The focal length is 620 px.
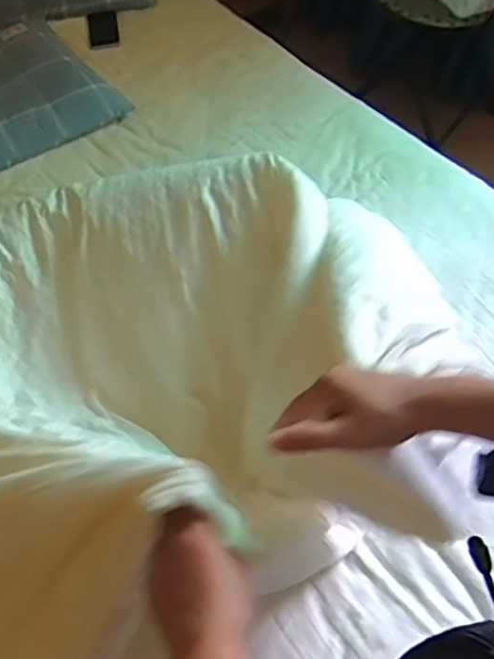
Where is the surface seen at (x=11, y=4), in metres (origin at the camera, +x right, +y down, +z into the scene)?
(-0.601, -0.823, 1.562)

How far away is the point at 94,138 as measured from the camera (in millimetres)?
1342

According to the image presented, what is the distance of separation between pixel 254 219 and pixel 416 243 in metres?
0.391

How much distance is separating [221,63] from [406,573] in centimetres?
116.9

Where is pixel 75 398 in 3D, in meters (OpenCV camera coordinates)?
(-0.254, 0.103, 0.886)

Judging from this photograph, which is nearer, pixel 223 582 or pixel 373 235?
pixel 223 582

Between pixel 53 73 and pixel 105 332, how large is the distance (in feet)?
2.433

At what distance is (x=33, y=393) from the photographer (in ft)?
2.860

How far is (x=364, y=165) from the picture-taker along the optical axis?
1307 mm

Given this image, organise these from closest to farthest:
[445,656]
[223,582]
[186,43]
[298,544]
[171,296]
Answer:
[223,582] < [445,656] < [298,544] < [171,296] < [186,43]

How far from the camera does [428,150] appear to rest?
53.06 inches

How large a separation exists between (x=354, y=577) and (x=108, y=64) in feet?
4.111

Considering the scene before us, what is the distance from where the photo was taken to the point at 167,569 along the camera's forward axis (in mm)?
414

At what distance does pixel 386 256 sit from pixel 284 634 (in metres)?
0.521

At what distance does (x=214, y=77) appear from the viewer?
4.774 ft

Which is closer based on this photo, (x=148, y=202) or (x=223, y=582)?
(x=223, y=582)

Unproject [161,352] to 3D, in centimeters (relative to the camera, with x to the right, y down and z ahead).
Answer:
(-12.6, 3.4, 89.1)

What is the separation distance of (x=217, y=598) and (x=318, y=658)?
0.476 metres

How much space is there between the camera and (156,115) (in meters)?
1.399

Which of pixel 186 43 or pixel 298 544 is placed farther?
pixel 186 43

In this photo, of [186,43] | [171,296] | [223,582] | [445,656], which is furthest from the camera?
[186,43]

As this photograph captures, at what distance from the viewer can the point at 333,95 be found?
143.4cm

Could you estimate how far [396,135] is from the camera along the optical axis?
1370mm
